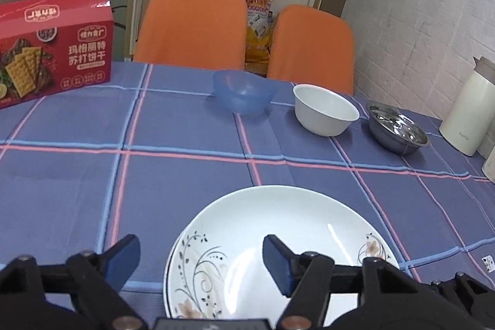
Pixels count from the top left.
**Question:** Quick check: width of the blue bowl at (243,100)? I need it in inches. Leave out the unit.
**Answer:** 3.5

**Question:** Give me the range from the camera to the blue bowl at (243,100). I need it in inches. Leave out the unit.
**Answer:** 15.7

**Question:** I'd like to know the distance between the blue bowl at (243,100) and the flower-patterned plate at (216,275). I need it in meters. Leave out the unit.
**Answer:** 0.268

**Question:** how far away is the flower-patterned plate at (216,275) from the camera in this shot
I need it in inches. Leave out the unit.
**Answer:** 7.9

